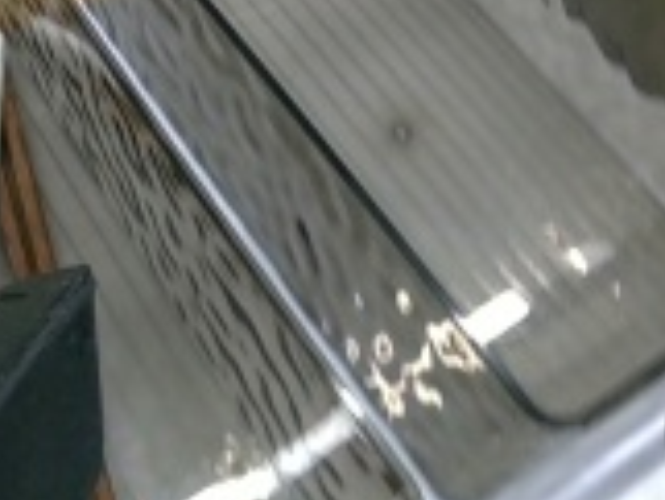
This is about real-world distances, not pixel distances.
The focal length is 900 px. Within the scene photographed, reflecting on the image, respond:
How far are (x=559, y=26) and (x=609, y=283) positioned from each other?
10.6 centimetres

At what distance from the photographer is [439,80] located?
14.38 inches

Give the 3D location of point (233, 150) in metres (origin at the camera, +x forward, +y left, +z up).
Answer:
(0.292, 0.032, 0.032)

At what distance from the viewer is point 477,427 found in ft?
0.770

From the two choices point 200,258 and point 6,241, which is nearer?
point 200,258

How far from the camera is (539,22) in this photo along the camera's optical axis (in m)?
0.366

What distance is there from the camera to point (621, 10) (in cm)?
33.0

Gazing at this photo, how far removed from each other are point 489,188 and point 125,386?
154 millimetres

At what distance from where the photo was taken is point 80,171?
0.312 meters

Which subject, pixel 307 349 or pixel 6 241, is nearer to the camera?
pixel 307 349

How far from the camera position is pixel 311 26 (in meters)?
0.369

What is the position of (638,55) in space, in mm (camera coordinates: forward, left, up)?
(331, -112, 71)

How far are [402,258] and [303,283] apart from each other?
6.5 cm

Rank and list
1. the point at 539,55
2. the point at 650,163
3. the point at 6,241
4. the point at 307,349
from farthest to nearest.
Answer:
the point at 539,55 → the point at 650,163 → the point at 6,241 → the point at 307,349

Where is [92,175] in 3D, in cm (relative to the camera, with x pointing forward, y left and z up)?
(30.9, 8.3, 2.6)

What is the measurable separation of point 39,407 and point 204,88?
0.733ft

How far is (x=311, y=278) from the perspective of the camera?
0.927 feet

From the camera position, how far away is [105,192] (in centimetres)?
30.3

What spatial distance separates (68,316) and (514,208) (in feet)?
0.873

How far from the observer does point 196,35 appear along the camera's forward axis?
278 mm

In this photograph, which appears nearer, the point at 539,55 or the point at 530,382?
the point at 530,382

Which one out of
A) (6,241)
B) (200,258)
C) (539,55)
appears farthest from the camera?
(539,55)

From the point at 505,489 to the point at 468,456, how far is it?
41 millimetres
